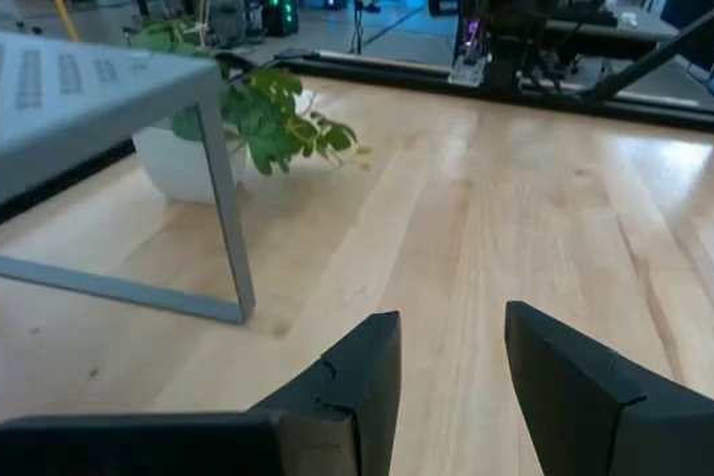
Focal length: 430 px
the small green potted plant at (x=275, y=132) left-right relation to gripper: Left.
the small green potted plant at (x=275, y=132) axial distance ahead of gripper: 9.1 in.
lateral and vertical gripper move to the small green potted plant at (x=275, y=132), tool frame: Left: 4.4 in, up: 0.9 in.
